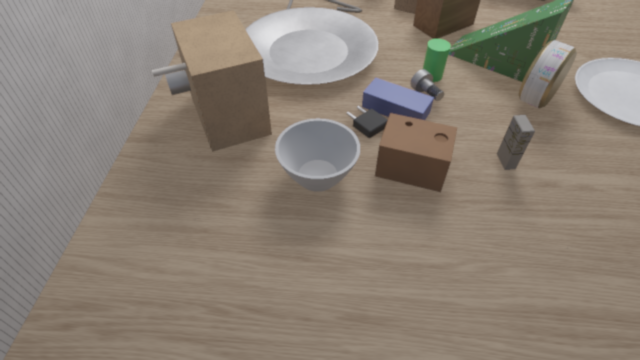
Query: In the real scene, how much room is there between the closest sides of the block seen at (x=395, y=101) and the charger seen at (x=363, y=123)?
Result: Approximately 0.9 cm
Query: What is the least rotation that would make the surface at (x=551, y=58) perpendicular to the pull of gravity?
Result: Approximately 31 deg
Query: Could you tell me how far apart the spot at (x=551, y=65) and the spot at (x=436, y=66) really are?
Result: Approximately 14.7 cm
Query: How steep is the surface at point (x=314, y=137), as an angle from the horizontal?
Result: Approximately 65 deg
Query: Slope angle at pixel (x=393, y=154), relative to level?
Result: Approximately 89 deg
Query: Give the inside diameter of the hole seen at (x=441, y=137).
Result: Approximately 1.6 cm
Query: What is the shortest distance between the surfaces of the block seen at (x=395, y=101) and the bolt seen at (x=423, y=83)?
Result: Approximately 1.4 cm
